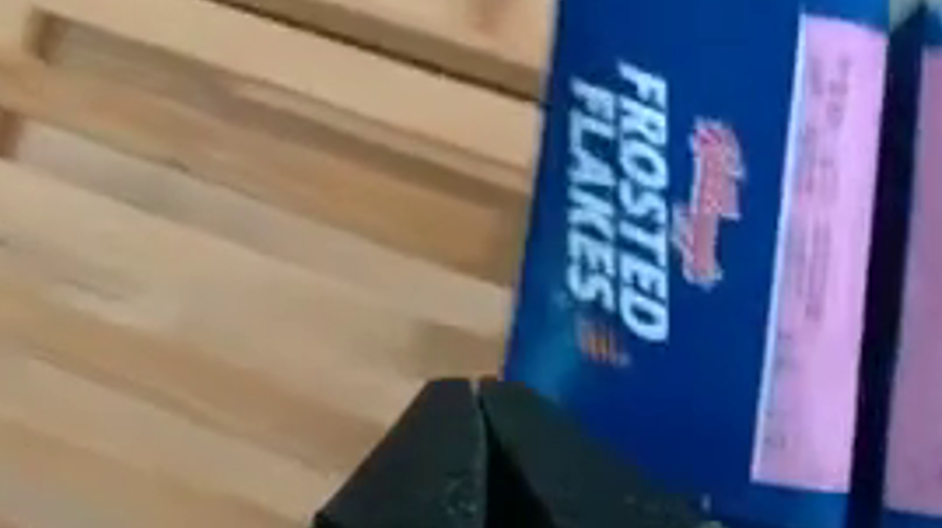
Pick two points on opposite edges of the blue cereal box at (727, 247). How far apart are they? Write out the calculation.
Real span ~ 3.8 cm
Opposite edges: (530, 230), (865, 260)
Apparent span = sqrt((865 - 530)**2 + (260 - 230)**2) = 336 px
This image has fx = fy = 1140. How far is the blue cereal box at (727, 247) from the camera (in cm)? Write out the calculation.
Distance from the camera = focal length * real span / apparent span = 1140 * 3.8 / 336 = 12.9 cm
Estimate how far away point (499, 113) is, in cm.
26.5
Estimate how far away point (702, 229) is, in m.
0.130
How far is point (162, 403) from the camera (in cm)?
26.5
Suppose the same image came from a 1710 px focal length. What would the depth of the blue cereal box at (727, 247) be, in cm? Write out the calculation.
Distance from the camera = focal length * real span / apparent span = 1710 * 3.8 / 336 = 19.3 cm
